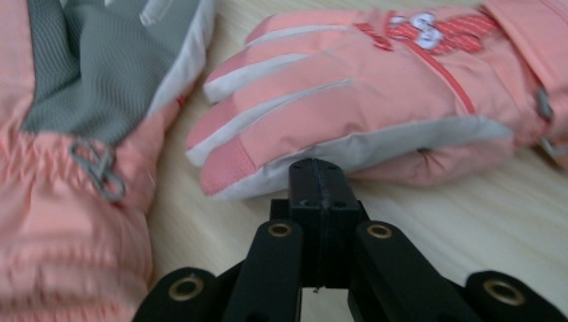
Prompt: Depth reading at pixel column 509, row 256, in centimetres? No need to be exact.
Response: 13 cm

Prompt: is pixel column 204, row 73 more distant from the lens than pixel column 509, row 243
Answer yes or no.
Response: Yes

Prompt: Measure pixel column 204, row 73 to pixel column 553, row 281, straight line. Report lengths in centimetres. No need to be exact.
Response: 20 cm

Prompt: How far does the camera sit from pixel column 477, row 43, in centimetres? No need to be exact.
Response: 13 cm

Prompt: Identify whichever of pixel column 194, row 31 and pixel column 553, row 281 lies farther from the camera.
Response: Pixel column 194, row 31

